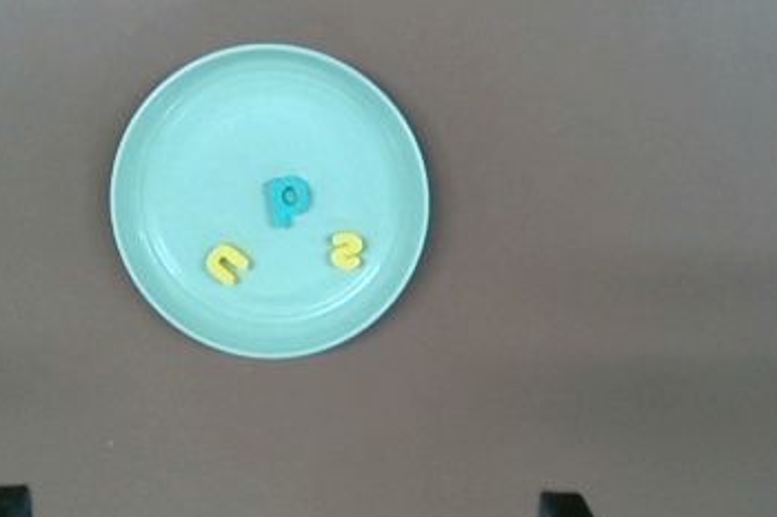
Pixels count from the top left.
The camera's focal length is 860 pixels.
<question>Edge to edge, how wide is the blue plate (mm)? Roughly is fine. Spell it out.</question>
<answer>One hundred ninety-eight millimetres.</answer>
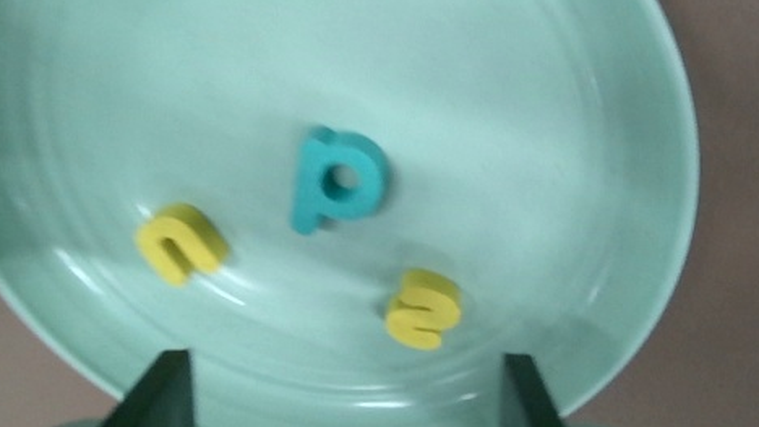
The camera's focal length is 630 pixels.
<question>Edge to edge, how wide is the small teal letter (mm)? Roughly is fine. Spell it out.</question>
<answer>Twenty-five millimetres.</answer>
